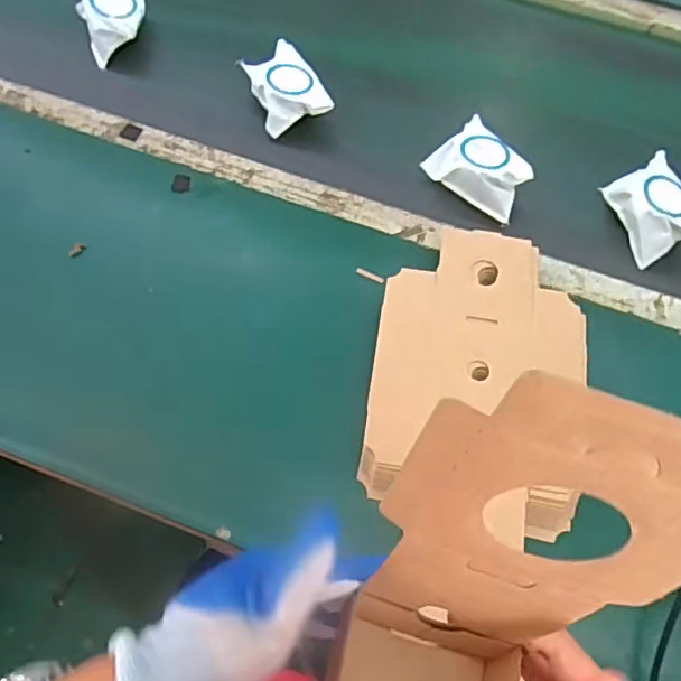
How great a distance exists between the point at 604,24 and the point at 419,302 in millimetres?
554

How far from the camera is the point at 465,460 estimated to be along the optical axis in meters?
0.23

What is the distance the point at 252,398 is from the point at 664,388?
0.39 metres

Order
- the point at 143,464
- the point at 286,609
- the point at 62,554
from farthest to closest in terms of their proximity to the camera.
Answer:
1. the point at 62,554
2. the point at 143,464
3. the point at 286,609

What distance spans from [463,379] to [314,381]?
13.8 centimetres

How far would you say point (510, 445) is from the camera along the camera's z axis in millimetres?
215

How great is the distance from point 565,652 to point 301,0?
0.82 meters

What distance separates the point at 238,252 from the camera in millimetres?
652

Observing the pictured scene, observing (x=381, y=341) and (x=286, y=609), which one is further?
(x=381, y=341)

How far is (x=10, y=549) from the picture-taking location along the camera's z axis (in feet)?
4.03

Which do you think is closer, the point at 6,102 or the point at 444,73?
the point at 6,102

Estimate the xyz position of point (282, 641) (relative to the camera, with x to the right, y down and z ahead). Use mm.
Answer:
(-27, 141, 297)

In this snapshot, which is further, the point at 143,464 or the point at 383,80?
the point at 383,80

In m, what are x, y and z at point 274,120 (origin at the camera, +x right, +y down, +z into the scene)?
(-0.076, -0.254, 0.734)

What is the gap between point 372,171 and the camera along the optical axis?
0.74 m

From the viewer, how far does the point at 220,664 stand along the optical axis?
291 mm

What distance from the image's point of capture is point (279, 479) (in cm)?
55.6

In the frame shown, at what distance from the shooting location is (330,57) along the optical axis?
812 mm

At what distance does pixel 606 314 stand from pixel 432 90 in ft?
1.27

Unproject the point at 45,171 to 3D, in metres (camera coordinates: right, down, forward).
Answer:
(-0.329, -0.188, 0.707)

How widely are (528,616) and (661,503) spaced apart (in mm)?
120

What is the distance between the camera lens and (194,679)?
29.0 cm

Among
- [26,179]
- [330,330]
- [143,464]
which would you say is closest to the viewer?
[143,464]
